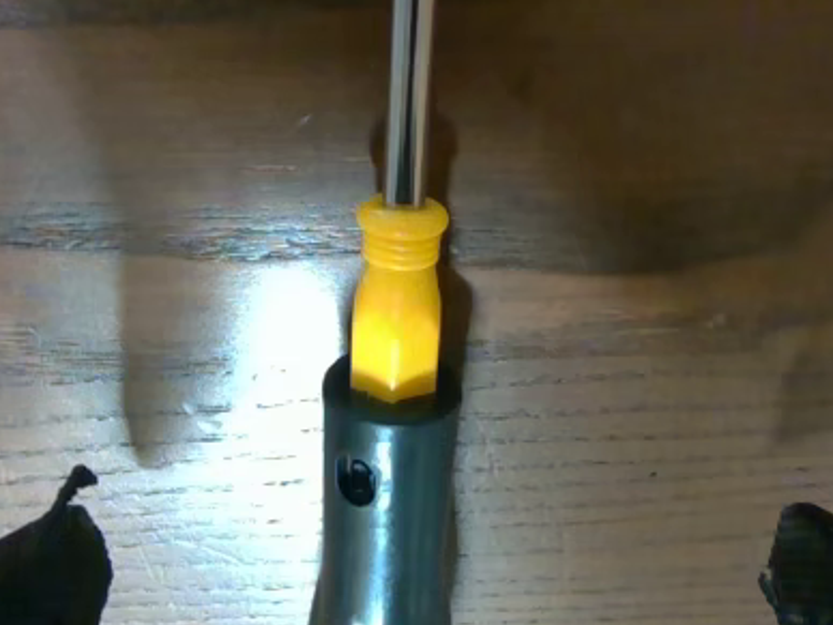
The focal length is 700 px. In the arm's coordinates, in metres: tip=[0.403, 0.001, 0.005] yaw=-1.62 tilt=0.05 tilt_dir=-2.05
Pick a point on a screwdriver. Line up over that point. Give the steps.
Screwdriver: pixel (391, 507)
Spot straight below the gripper: (429, 566)
Gap right in the picture ≈ -0.005 m
Gap up in the picture ≈ 0.011 m
Picture right, in the arm's axes = (cos(yaw), sin(yaw)) = (cos(-1.62), sin(-1.62)) = (-0.049, -0.999)
Picture up, in the arm's axes = (-sin(yaw), cos(yaw)) = (0.999, -0.049)
Move = gap right * picture right + gap up * picture up = -0.005 * (-0.049, -0.999) + 0.011 * (0.999, -0.049) = (0.011, 0.004) m
New position = tip + move = (0.403, 0.001) + (0.011, 0.004) = (0.414, 0.005) m
Distance to move = sqrt(0.011^2 + 0.004^2) = 0.012 m
Lined up already (within 0.02 m)? 0.012 < 0.02, so yes
